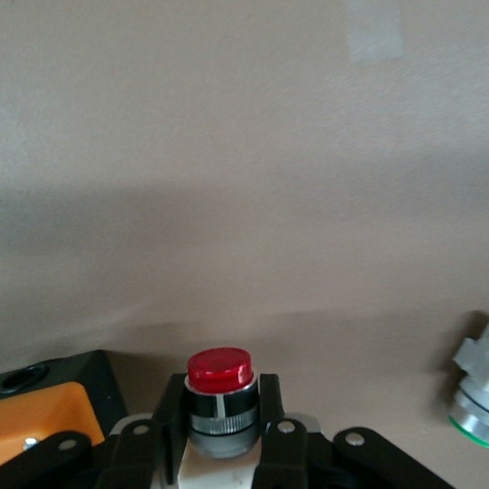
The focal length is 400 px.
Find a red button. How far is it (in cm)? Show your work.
Position in the image: (218, 371)
Edges: (188, 374), (251, 367)
Span in pixels = √((251 - 188)² + (374 - 367)²) = 63 px
Physical span ≈ 2.3 cm
Distance = focal length · physical span / span in pixels = 400 · 2.3 / 63 = 14.6 cm
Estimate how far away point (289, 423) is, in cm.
11.8
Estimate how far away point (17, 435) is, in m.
0.141
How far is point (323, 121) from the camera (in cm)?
18.2
